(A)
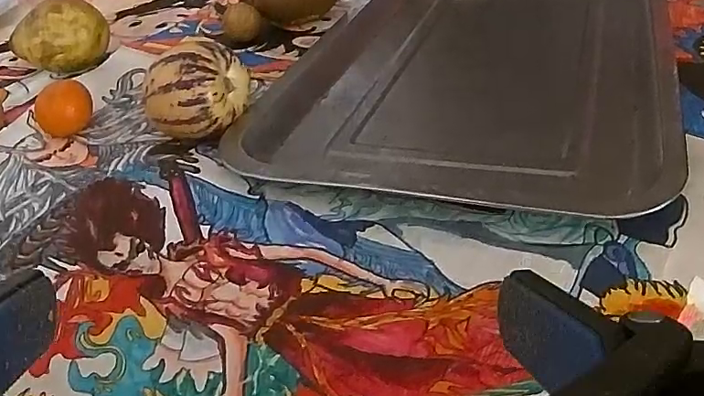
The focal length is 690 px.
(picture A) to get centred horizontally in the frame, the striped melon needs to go right.
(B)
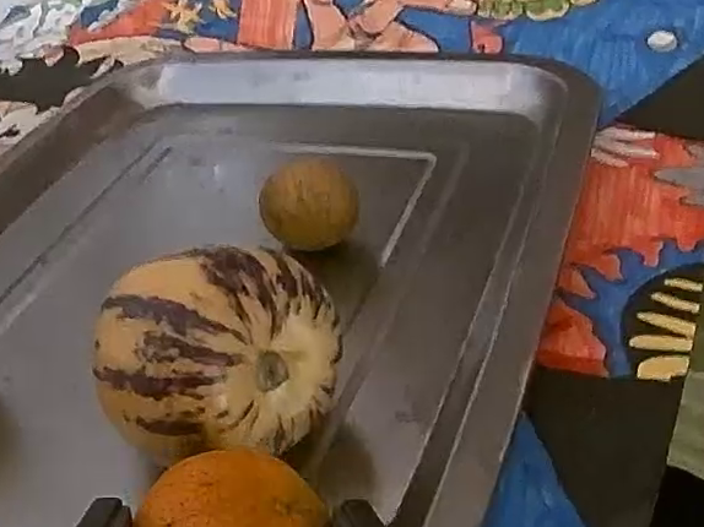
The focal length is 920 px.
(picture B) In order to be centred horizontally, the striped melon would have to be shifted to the right.
